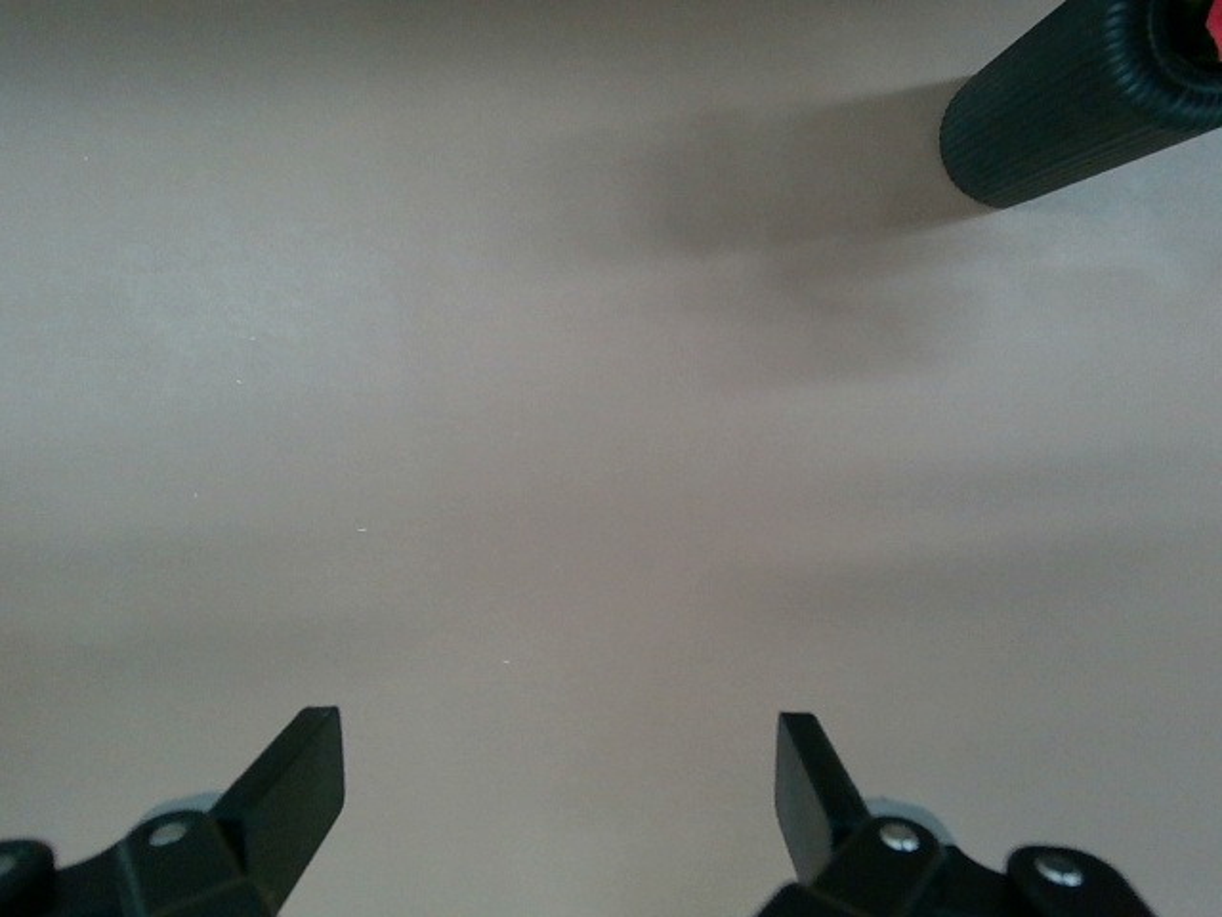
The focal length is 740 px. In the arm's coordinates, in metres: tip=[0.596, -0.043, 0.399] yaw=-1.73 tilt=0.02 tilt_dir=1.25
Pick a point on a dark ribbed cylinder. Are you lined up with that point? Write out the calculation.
Dark ribbed cylinder: at (1096, 90)
Spot straight below the gripper: (606, 480)
Error right in the image ≈ 0.252 m
Error up in the image ≈ 0.218 m
Image right, in the arm's axes = (cos(yaw), sin(yaw)) = (cos(-1.73), sin(-1.73)) = (-0.159, -0.987)
Image up, in the arm's axes = (-sin(yaw), cos(yaw)) = (0.987, -0.159)
Move = error right × image right + error up × image up = 0.252 × (-0.159, -0.987) + 0.218 × (0.987, -0.159) = (0.175, -0.283) m
Goal = tip + move = (0.596, -0.043) + (0.175, -0.283) = (0.771, -0.326) m
Length of the move = √(0.175² + (-0.283)²) = 0.333 m
Lined up (within 0.02 m)? 0.333 ≥ 0.02, so no
